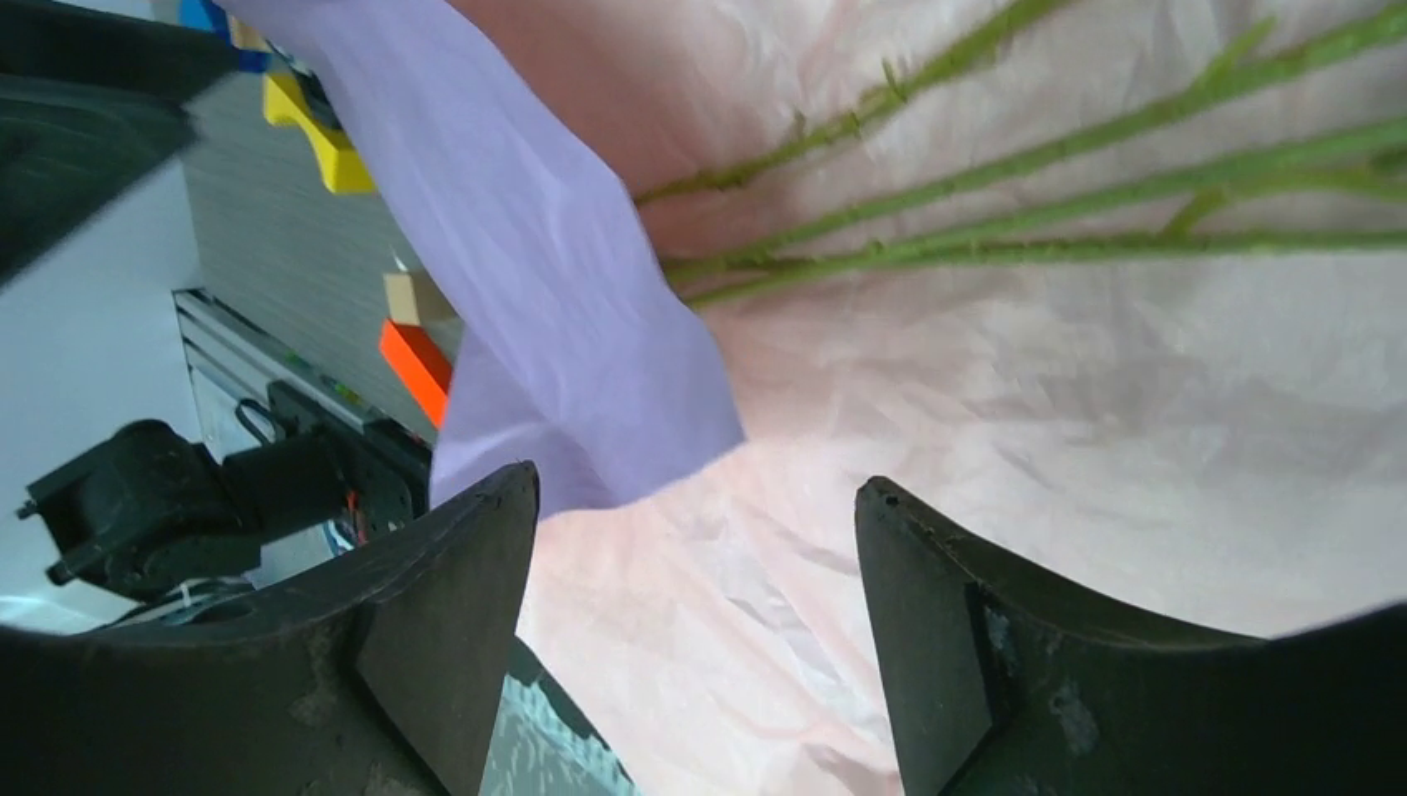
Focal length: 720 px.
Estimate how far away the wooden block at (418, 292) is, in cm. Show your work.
Physical span ≈ 2.5 cm
Edge pixels: (416, 271), (423, 324)
Span in the image = √((423 - 416)² + (324 - 271)²) = 53 px
Distance = focal length · physical span / span in the image = 720 · 2.5 / 53 = 34.0 cm
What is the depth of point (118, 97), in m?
0.193
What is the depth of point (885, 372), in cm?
21.5
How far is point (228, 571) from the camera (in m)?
0.418
